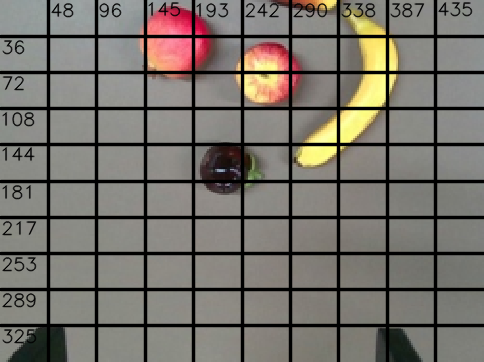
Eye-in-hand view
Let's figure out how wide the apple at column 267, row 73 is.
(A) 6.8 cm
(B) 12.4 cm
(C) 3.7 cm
(A) 6.8 cm
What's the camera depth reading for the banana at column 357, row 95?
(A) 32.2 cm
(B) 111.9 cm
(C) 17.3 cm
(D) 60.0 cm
(D) 60.0 cm
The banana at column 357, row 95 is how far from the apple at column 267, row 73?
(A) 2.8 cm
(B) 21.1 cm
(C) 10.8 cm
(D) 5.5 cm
(C) 10.8 cm
